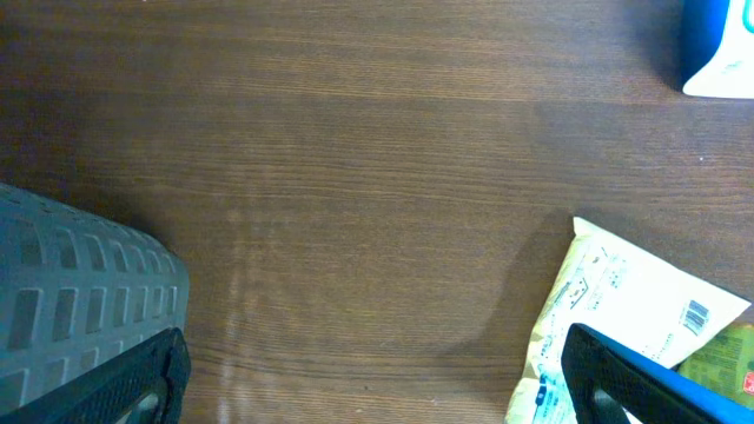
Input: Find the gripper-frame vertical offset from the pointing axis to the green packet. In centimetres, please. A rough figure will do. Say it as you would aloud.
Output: down sixteen centimetres
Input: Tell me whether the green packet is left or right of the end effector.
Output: right
